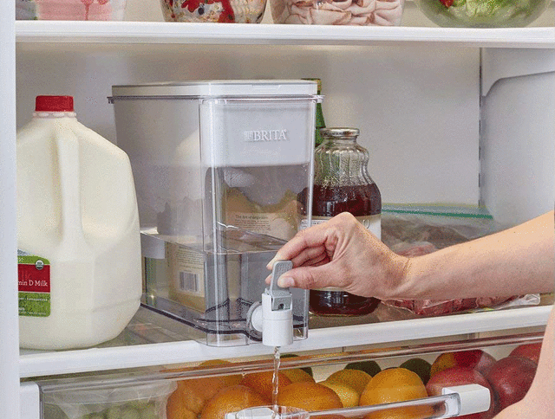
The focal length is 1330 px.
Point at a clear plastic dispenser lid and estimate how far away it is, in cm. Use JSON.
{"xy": [219, 88], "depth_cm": 132.3}
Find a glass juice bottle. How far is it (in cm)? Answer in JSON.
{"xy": [344, 197], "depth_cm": 144.8}
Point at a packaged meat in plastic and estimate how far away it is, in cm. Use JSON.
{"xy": [435, 239], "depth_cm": 160.6}
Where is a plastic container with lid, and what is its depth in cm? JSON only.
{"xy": [74, 231], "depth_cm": 129.7}
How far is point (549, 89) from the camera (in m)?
1.573
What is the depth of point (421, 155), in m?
1.744
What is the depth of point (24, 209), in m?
1.300
